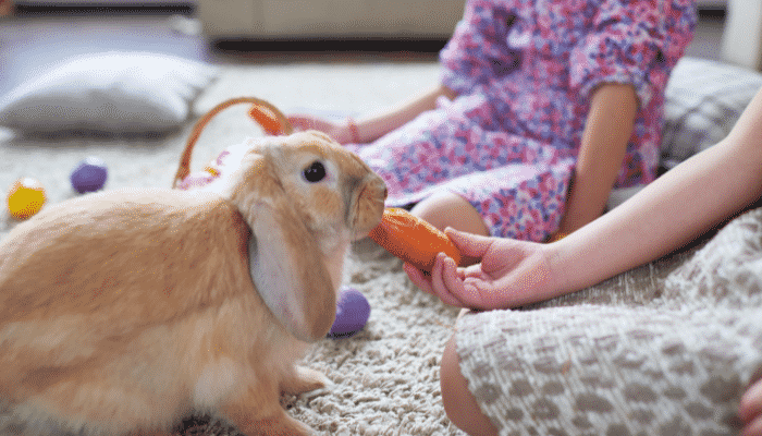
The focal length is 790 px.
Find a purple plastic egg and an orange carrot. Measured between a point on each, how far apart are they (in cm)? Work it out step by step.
Purple plastic egg: pixel (349, 313), depth ≈ 67.6 cm
Orange carrot: pixel (413, 239), depth ≈ 62.0 cm
Gap across the image ≈ 8.3 cm
Depth gap = 67.6 - 62.0 = 5.6 cm
Straight-line distance = sqrt(gap across the image^2 + depth gap^2) = sqrt(8.3^2 + 5.6^2) = 10.0 cm
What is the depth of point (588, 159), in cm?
77.4
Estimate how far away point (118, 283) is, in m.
0.507
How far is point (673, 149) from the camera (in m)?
0.920
